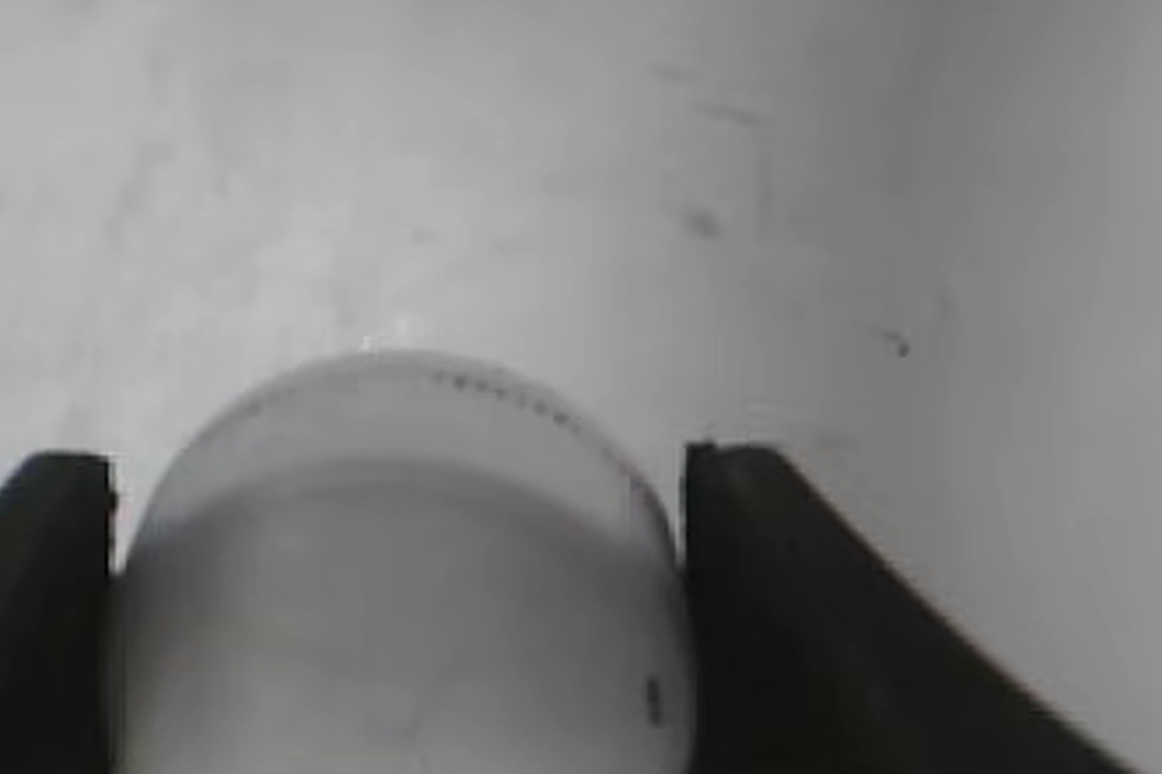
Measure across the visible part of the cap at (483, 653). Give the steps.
Actual size ~ 3.7 cm
Endpoints: (113, 653), (687, 653)
Apparent size = 687 - 113 = 574 px
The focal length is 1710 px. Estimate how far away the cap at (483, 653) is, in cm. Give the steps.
Depth = focal length * actual size / apparent size = 1710 * 3.7 / 574 = 11.0 cm
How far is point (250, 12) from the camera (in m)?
0.207
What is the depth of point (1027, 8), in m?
0.205
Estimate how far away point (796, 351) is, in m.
0.218
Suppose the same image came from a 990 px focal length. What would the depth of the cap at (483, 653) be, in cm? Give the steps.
Depth = focal length * actual size / apparent size = 990 * 3.7 / 574 = 6.4 cm
